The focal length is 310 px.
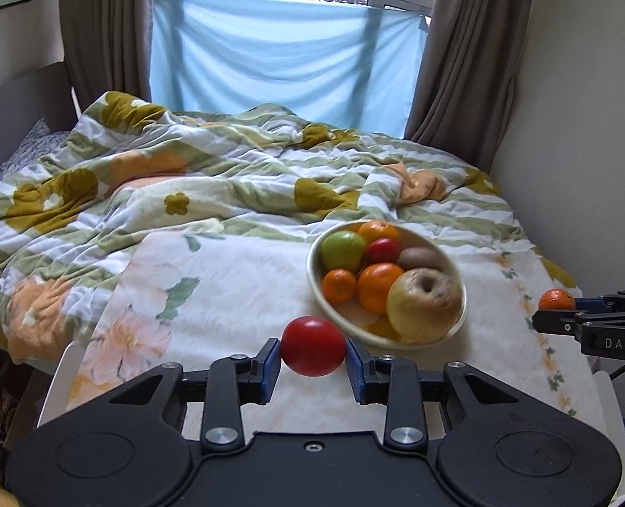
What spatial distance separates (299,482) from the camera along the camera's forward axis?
4.6 cm

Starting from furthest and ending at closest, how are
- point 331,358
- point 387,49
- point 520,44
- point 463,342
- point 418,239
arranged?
point 387,49 → point 520,44 → point 418,239 → point 463,342 → point 331,358

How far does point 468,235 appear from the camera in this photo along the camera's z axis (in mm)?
794

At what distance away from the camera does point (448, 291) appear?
0.258 m

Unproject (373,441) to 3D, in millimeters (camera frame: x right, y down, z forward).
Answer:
(13, 40, 58)

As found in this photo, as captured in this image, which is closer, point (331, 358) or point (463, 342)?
point (331, 358)

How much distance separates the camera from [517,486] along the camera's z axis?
0.036 m

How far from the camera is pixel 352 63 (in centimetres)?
125.7

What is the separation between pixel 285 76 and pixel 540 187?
1.187 m

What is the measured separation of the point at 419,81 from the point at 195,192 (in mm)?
1100

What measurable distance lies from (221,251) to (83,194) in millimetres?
662

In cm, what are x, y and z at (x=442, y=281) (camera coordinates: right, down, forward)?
(11.9, 2.4, 26.8)

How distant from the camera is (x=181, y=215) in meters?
0.691

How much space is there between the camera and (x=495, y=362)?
305 mm

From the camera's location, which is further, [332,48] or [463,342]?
[332,48]

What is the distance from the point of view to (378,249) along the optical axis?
0.343 meters

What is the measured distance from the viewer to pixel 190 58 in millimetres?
1202

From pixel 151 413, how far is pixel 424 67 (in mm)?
1481

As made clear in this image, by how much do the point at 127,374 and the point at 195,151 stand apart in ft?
2.386

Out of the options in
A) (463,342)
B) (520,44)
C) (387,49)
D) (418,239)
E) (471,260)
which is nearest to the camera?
(463,342)

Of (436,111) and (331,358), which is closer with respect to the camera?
(331,358)

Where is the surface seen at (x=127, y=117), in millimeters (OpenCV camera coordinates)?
(-603, -456, 825)

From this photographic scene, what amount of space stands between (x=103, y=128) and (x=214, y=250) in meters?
0.841
